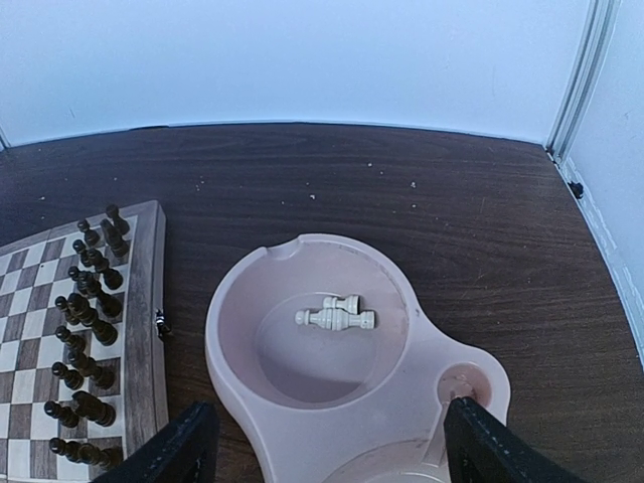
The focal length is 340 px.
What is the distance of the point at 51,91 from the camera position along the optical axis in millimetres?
469

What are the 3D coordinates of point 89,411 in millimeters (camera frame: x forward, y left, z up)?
(159, 149, -108)

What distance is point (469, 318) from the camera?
25.7cm

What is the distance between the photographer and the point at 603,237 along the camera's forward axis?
1.190 feet

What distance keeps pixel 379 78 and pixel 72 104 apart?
56.6cm

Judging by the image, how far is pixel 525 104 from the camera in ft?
1.42

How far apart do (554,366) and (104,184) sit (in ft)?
1.81

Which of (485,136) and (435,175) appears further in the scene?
(485,136)

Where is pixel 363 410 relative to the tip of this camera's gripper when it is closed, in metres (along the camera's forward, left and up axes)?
(0.075, -0.018, -0.037)

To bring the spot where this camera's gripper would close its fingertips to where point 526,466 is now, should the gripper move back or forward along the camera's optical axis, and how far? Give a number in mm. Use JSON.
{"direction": "back", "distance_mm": 39}

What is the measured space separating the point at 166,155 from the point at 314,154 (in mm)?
209

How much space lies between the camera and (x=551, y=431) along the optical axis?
186 mm

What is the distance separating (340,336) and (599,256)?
299mm

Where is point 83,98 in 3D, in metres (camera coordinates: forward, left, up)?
(0.486, 0.455, 0.263)

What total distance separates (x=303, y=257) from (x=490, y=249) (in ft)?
0.60

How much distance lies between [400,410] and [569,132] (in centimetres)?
50.6

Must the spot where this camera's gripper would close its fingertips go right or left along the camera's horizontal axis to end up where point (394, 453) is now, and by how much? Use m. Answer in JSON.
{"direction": "right", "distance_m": 0.035}

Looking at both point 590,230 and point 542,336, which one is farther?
point 590,230

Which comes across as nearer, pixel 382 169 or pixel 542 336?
pixel 542 336

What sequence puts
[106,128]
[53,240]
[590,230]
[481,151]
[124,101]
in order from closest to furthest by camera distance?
1. [53,240]
2. [590,230]
3. [481,151]
4. [124,101]
5. [106,128]

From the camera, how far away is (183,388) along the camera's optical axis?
0.730 feet

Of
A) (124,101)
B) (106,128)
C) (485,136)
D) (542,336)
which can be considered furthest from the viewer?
(106,128)

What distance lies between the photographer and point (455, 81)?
427 mm

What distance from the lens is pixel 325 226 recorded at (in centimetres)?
33.0

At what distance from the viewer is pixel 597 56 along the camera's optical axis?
1.077ft

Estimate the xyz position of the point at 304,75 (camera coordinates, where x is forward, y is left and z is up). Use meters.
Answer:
(0.450, 0.032, 0.233)

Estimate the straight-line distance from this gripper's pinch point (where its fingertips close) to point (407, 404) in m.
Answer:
0.09
